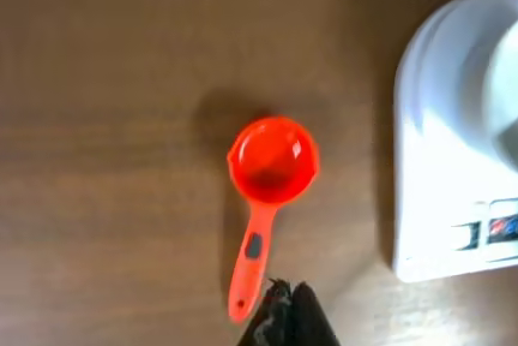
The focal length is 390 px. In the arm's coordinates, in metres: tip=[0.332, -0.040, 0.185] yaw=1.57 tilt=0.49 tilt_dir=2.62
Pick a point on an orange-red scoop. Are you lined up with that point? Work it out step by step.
Orange-red scoop: pixel (275, 150)
Going straight down, the gripper lands at: (228, 203)
Offset right in the picture ≈ 0.032 m
Offset up in the picture ≈ 0.038 m
Picture right, in the arm's axes = (cos(yaw), sin(yaw)) = (cos(1.57), sin(1.57)) = (0.001, 1.000)
Picture up, in the arm's axes = (-sin(yaw), cos(yaw)) = (-1.000, 0.001)
Move = offset right · picture right + offset up · picture up = 0.032 · (0.001, 1.000) + 0.038 · (-1.000, 0.001) = (-0.038, 0.032) m
Target = tip + move = (0.332, -0.040) + (-0.038, 0.032) = (0.294, -0.008) m
Distance to move = √((-0.038)² + 0.032²) = 0.050 m
Lined up (within 0.02 m)? 0.050 ≥ 0.02, so no
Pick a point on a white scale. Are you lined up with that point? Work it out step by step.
White scale: pixel (477, 215)
Going straight down, the gripper lands at: (228, 203)
Offset right in the picture ≈ 0.198 m
Offset up in the picture ≈ -0.013 m
Picture right, in the arm's axes = (cos(yaw), sin(yaw)) = (cos(1.57), sin(1.57)) = (0.001, 1.000)
Picture up, in the arm's axes = (-sin(yaw), cos(yaw)) = (-1.000, 0.001)
Move = offset right · picture right + offset up · picture up = 0.198 · (0.001, 1.000) + (-0.013) · (-1.000, 0.001) = (0.013, 0.198) m
Target = tip + move = (0.332, -0.040) + (0.013, 0.198) = (0.345, 0.158) m
Distance to move = √(0.013² + 0.198²) = 0.198 m
Lined up (within 0.02 m)? 0.198 ≥ 0.02, so no
